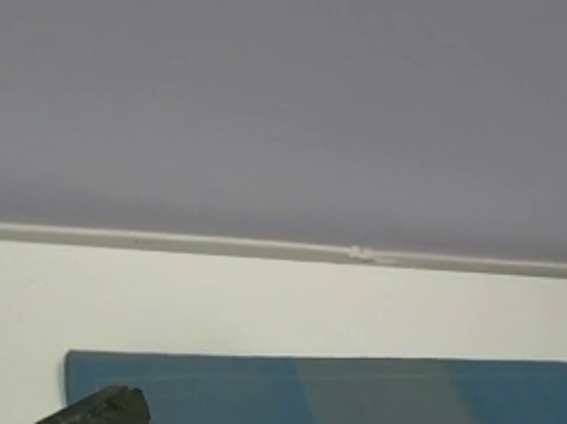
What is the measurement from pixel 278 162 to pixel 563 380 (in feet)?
1.076

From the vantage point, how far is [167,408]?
603 millimetres

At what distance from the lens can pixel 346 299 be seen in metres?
0.758

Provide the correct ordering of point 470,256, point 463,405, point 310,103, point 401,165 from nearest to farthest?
point 463,405 < point 310,103 < point 401,165 < point 470,256

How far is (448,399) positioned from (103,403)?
58.0 centimetres

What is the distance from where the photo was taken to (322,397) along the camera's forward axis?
0.645m

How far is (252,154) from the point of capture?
2.485 ft

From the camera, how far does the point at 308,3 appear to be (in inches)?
26.89

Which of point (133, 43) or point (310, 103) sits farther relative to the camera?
point (310, 103)

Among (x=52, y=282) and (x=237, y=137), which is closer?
(x=52, y=282)

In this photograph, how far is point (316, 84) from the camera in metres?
0.727

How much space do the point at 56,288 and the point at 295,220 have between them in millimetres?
234

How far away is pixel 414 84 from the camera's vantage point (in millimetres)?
744

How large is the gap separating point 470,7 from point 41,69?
346 mm

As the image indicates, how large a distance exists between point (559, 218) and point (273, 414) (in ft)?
1.385

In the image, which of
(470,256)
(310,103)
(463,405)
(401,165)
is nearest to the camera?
(463,405)

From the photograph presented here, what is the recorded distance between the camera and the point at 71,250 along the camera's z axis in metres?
0.726

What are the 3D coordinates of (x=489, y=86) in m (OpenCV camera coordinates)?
(0.188, -0.115, 0.758)

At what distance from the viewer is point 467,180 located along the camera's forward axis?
0.817 meters

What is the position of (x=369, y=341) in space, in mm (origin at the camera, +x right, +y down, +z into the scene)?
(75, 112, 714)

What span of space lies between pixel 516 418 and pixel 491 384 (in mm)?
40

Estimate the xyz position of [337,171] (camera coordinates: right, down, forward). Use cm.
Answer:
(5.2, -3.7, 78.5)

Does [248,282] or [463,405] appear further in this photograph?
[248,282]
